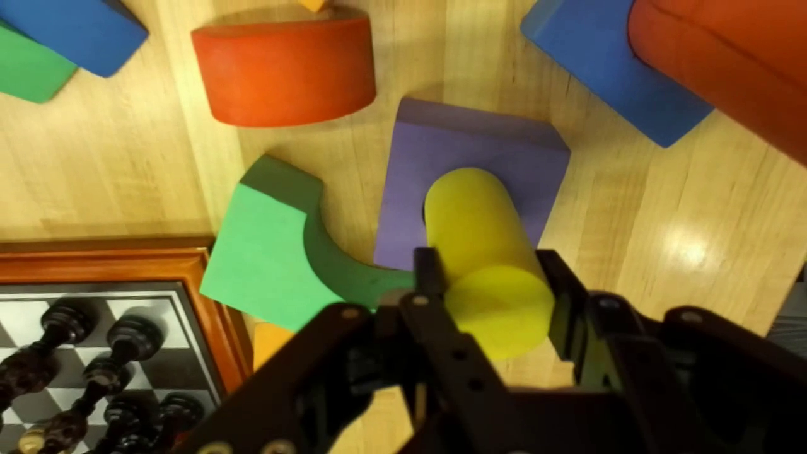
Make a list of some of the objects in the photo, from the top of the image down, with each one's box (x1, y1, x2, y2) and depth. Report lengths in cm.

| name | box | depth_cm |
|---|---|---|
| blue block | [521, 0, 713, 147] | 17.2 |
| blue block | [0, 0, 148, 77] | 21.2 |
| red cylinder block | [629, 0, 807, 165] | 10.3 |
| orange block | [192, 15, 376, 127] | 18.5 |
| green block | [0, 21, 76, 103] | 21.8 |
| purple square block | [374, 98, 570, 270] | 19.7 |
| green block | [201, 156, 414, 331] | 23.3 |
| chess board | [0, 282, 224, 454] | 30.7 |
| dark wooden chess piece | [0, 303, 95, 414] | 25.2 |
| dark wooden chess piece | [40, 315, 164, 454] | 28.0 |
| dark wooden chess piece | [150, 393, 204, 454] | 32.0 |
| dark wooden chess piece | [90, 397, 149, 454] | 32.2 |

